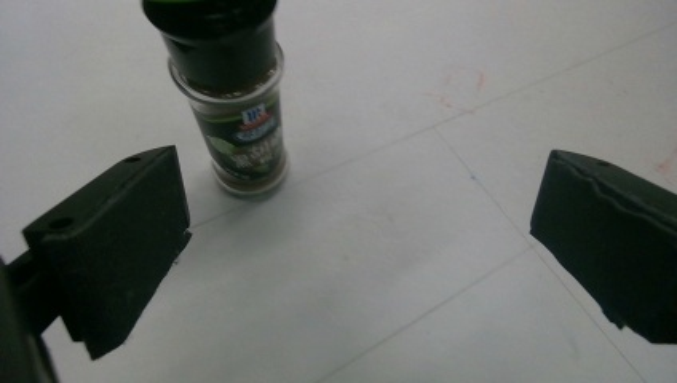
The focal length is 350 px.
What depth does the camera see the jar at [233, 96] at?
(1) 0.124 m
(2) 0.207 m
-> (1) 0.124 m
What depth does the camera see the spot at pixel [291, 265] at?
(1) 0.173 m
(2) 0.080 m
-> (1) 0.173 m
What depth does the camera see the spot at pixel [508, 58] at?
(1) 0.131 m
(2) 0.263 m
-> (2) 0.263 m
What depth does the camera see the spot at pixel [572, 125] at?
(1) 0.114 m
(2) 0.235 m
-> (2) 0.235 m
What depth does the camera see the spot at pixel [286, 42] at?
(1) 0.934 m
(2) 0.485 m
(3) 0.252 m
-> (3) 0.252 m
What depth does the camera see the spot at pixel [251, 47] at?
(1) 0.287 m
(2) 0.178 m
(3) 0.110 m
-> (3) 0.110 m
